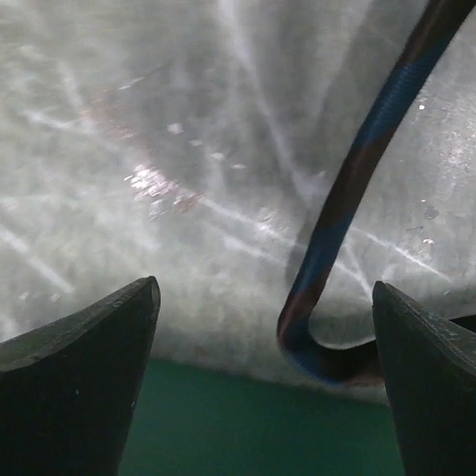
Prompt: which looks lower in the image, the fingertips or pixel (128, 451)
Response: In the image, pixel (128, 451) appears lower than the fingertips.

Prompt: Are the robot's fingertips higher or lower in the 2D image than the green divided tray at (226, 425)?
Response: In the 2D image, the robot's fingertips appear higher than the green divided tray at (226, 425).

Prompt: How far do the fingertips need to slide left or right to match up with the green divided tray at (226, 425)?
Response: Roughly 2.0 centimetres to the left.

